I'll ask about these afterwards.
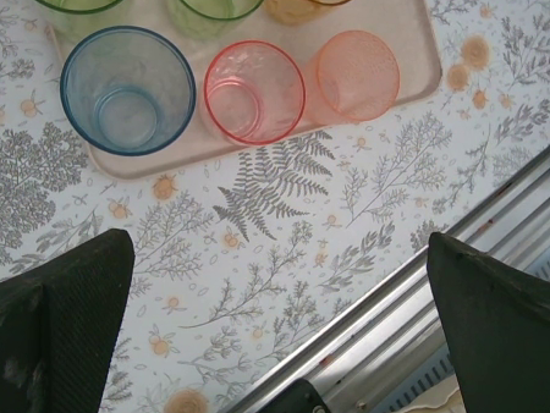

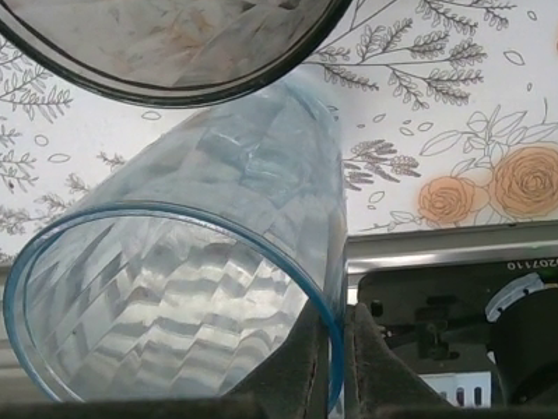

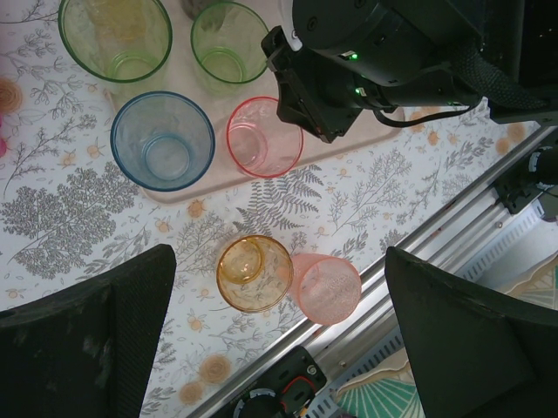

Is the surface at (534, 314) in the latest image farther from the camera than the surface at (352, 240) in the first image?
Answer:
No
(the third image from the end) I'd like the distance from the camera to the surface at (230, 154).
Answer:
Around 18.2 in
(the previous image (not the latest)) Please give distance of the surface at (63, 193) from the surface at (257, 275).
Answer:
Around 6.2 in
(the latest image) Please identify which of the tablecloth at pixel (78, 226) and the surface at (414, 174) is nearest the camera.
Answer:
The tablecloth at pixel (78, 226)
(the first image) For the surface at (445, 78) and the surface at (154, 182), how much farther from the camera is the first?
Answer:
Around 3.7 in
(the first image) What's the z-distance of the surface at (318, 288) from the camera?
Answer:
Around 19.6 in
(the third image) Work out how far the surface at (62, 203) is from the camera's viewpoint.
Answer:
Around 15.2 in
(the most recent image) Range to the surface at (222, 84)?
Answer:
Around 13.6 in
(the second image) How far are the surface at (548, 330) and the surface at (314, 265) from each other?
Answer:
Around 6.5 in
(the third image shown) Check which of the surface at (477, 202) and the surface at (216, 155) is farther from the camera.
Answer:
The surface at (477, 202)
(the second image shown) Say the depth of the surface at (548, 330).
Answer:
Around 9.3 in
